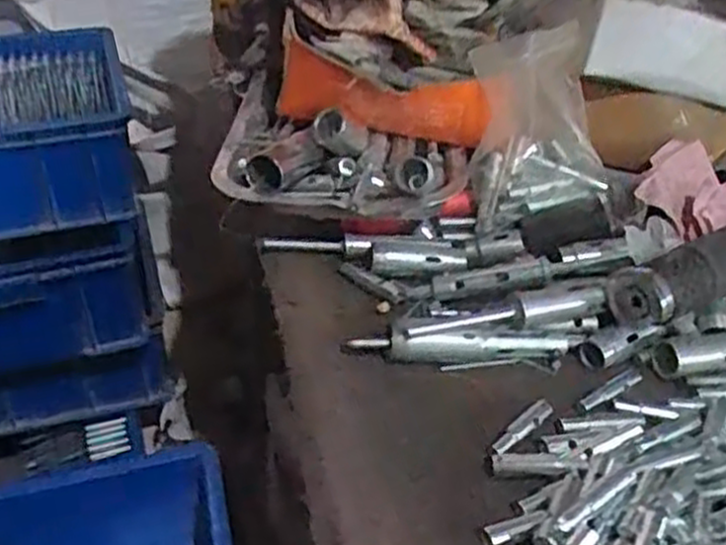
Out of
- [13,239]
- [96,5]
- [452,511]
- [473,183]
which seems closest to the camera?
[452,511]

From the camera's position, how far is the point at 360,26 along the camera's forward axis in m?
0.561

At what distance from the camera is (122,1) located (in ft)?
3.283

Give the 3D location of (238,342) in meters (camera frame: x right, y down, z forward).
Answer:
(-0.203, 0.115, 1.302)

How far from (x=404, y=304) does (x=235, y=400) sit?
82.9 centimetres

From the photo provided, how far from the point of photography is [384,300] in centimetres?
53.8

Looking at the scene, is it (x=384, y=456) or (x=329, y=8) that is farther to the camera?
(x=329, y=8)

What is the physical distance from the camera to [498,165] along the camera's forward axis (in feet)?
1.894

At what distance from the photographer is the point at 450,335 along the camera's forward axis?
489 mm

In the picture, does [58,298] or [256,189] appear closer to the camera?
[256,189]

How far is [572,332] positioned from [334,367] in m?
0.159

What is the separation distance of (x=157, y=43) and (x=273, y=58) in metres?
0.478

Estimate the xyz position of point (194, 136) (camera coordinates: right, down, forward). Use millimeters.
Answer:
(-238, -191, 1127)

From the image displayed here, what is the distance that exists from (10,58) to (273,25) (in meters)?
0.382

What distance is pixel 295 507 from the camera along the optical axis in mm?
970

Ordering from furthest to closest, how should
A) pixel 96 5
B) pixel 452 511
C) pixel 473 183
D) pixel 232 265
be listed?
pixel 232 265 > pixel 96 5 > pixel 473 183 > pixel 452 511

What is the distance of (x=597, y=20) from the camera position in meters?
0.577

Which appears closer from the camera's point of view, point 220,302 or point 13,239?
point 13,239

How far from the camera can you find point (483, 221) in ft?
1.911

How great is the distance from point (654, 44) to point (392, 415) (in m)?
0.338

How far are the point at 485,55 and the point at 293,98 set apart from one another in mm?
142

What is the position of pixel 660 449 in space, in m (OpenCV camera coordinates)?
(0.164, 0.097, 0.430)

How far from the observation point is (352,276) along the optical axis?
21.82 inches
